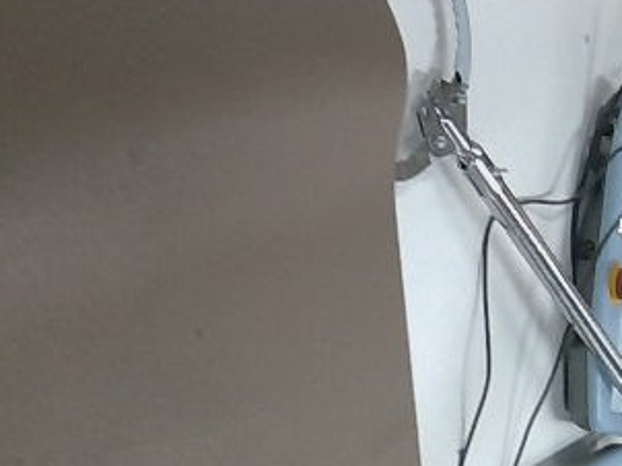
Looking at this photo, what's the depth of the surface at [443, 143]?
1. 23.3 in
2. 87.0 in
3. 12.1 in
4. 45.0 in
1
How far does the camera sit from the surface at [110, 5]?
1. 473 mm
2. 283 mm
2
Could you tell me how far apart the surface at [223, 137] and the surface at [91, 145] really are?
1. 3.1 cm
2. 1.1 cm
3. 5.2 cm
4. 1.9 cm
3
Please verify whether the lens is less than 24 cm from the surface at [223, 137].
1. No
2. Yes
1
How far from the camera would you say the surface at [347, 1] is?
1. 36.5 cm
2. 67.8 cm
1
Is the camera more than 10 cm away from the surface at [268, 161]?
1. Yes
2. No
1
